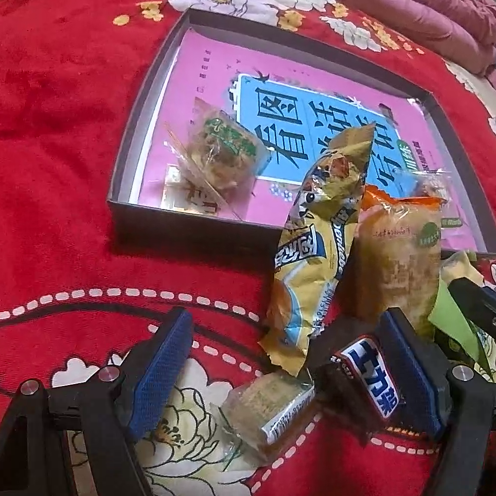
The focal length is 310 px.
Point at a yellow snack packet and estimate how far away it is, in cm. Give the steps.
Position in the image: (315, 241)
Edges: (281, 235), (348, 254)
Size in pixels = √((348 - 281)² + (254 - 235)²) = 70 px
Physical size ≈ 3.2 cm
Depth = focal length · physical size / size in pixels = 310 · 3.2 / 70 = 14.2 cm
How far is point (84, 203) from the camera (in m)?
0.136
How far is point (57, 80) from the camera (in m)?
0.159
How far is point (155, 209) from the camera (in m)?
0.123
